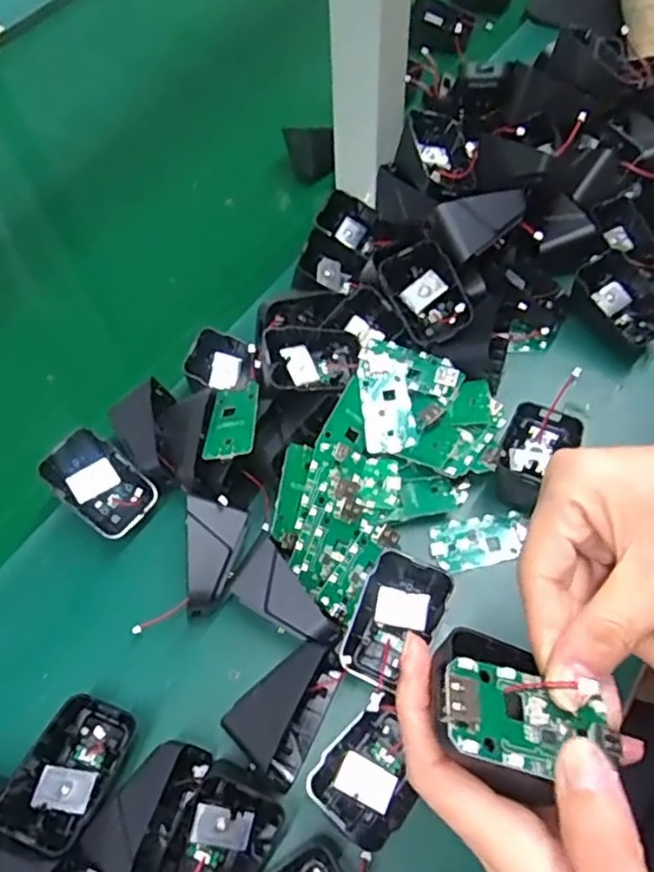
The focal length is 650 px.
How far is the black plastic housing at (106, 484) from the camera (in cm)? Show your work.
Opposite edges: (59, 443), (141, 522)
Actual span ≈ 7.3 cm
Span in the image = sqrt((141 - 59)^2 + (522 - 443)^2) = 114 px
Distance from the camera = focal length * actual span / span in the image = 650 * 7.3 / 114 = 41.6 cm
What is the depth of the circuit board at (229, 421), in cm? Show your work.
Opposite edges: (256, 383), (203, 459)
Actual span ≈ 5.8 cm
Span in the image = sqrt((256 - 203)^2 + (459 - 383)^2) = 93 px
Distance from the camera = focal length * actual span / span in the image = 650 * 5.8 / 93 = 40.5 cm
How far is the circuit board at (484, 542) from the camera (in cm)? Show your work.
Opposite edges: (429, 550), (525, 536)
Actual span ≈ 6.0 cm
Span in the image = sqrt((525 - 429)^2 + (550 - 536)^2) = 97 px
Distance from the camera = focal length * actual span / span in the image = 650 * 6.0 / 97 = 40.2 cm
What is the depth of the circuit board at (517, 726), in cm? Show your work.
Opposite edges: (437, 710), (621, 748)
Actual span ≈ 6.0 cm
Span in the image = sqrt((621 - 437)^2 + (748 - 710)^2) = 188 px
Distance from the camera = focal length * actual span / span in the image = 650 * 6.0 / 188 = 20.7 cm
